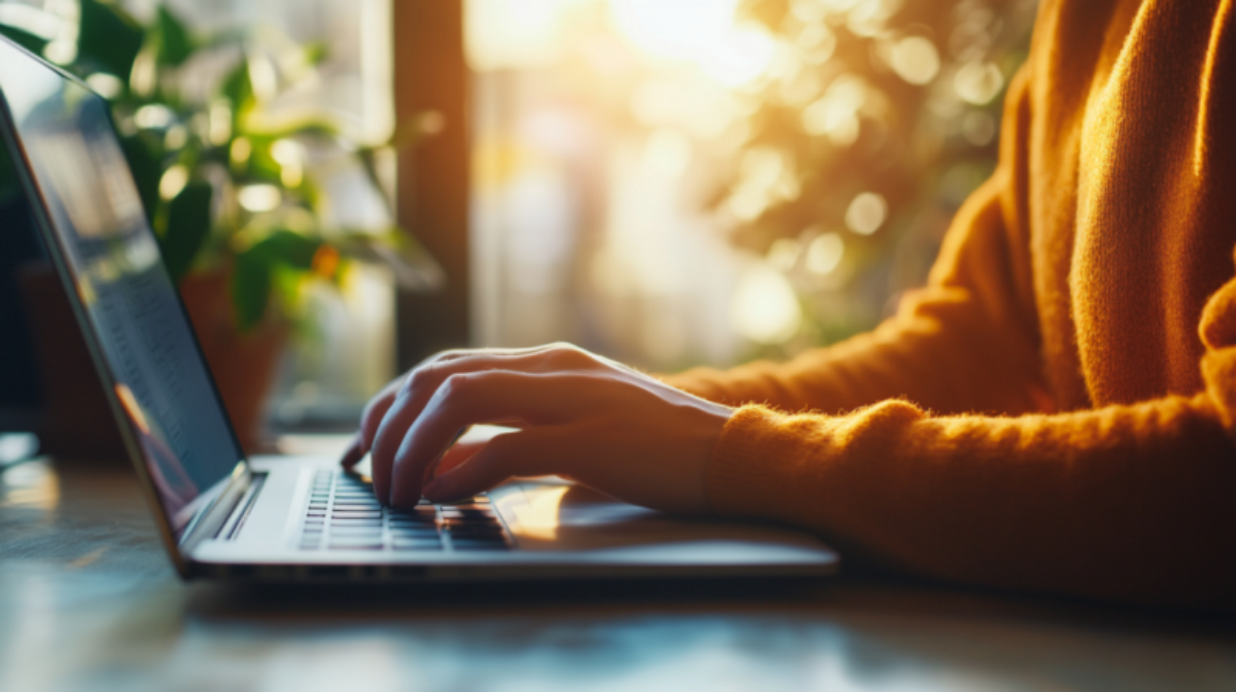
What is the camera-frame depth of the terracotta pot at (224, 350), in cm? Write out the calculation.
Edge pixels: (31, 335), (285, 335)
Real span parallel to the image plane ≈ 31.9 cm
Span in pixels = 285 - 31 = 254 px
Focal length ≈ 790 px
Depth = focal length * real span / span in pixels = 790 * 31.9 / 254 = 99.2 cm
